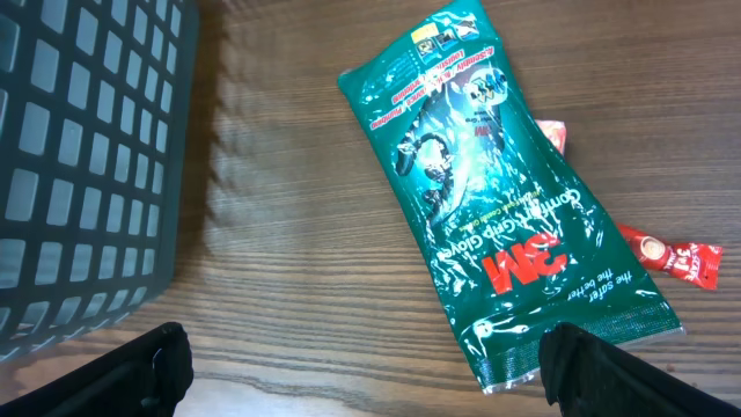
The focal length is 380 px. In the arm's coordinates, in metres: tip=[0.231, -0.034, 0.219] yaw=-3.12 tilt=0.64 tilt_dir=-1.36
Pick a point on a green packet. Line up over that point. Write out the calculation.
Green packet: pixel (534, 265)
Going straight down, the gripper lands at: (408, 295)
Offset right in the picture ~ 0.094 m
Offset up in the picture ~ 0.025 m
Picture right, in the arm's axes = (cos(yaw), sin(yaw)) = (cos(-3.12), sin(-3.12)) = (-1.000, -0.022)
Picture up, in the arm's axes = (-sin(yaw), cos(yaw)) = (0.022, -1.000)
Move = offset right * picture right + offset up * picture up = 0.094 * (-1.000, -0.022) + 0.025 * (0.022, -1.000) = (-0.093, -0.027) m
Target = tip + move = (0.231, -0.034) + (-0.093, -0.027) = (0.138, -0.061) m
Length of the move = sqrt((-0.093)**2 + (-0.027)**2) = 0.097 m
Lined up to begin with (within 0.02 m)? 0.097 >= 0.02, so no
